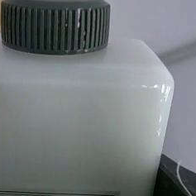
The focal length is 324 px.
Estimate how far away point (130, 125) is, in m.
0.099
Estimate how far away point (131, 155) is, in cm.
10.4
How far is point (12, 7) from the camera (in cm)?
10.1
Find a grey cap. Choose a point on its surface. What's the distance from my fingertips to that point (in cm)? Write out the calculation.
Where the fingertips would meet: pixel (51, 150), depth ~ 14.9 cm
Grey cap: pixel (54, 22), depth ~ 9.8 cm
Ahead = object depth - fingertip depth = 9.8 - 14.9 = -5.1 cm
Right of the fingertips ~ 0.2 cm
Down from the fingertips ~ -4.5 cm
Straight-line distance = sqrt(ahead**2 + right**2 + down**2) = sqrt((-5.1)**2 + 0.2**2 + (-4.5)**2) = 6.8 cm
